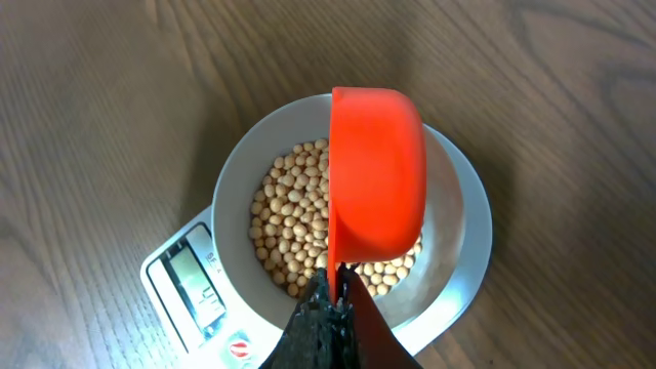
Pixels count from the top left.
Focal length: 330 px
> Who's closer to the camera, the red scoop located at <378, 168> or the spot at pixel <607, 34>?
the red scoop located at <378, 168>
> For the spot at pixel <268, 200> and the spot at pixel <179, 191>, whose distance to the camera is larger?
the spot at pixel <179, 191>
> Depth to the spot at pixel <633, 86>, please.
240 millimetres
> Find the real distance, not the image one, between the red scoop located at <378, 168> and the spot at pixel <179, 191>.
213 millimetres
